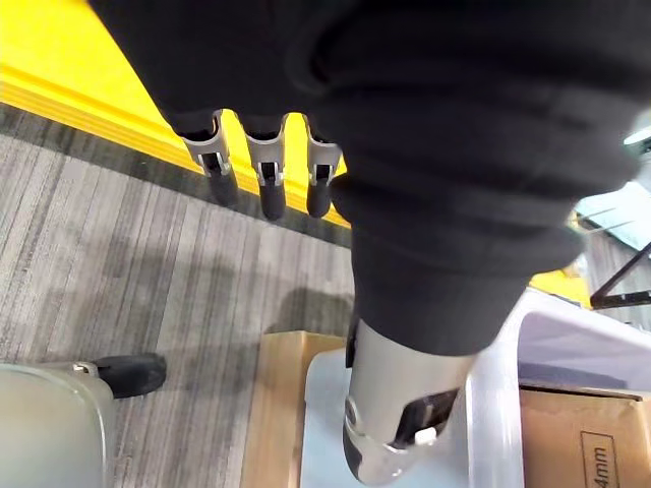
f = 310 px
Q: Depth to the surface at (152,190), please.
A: 582 mm or so.
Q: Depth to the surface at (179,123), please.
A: 101 mm or so.
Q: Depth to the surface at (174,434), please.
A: 520 mm or so.
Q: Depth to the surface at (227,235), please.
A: 638 mm or so.
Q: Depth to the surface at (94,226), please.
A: 524 mm or so.
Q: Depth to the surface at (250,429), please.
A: 582 mm or so.
